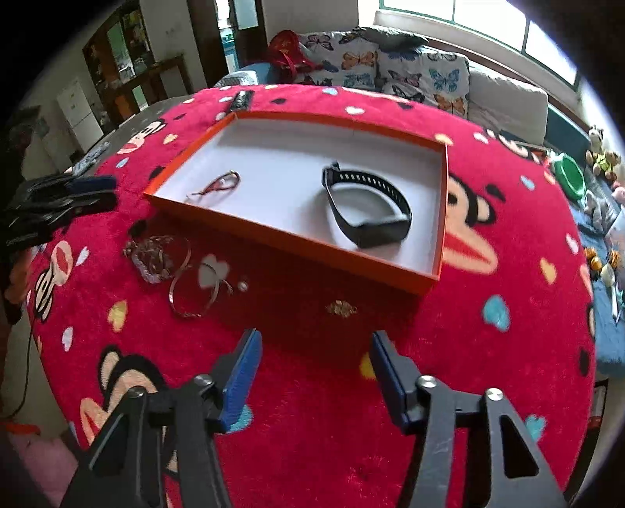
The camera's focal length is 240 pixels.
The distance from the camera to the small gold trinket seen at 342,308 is seventeen centimetres.
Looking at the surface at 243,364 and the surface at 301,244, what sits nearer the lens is the surface at 243,364.
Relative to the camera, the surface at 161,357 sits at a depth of fifteen centimetres.
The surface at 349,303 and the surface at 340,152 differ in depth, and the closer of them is the surface at 349,303.
